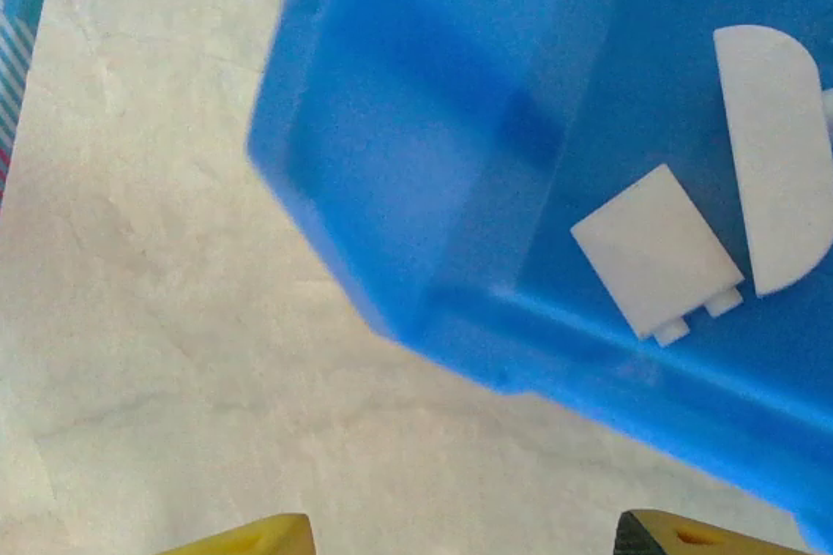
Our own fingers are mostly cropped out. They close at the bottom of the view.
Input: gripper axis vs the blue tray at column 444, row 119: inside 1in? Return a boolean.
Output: False
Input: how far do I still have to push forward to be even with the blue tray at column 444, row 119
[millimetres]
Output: 70
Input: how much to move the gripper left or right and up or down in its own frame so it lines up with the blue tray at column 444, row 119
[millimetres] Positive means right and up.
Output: -4, 57
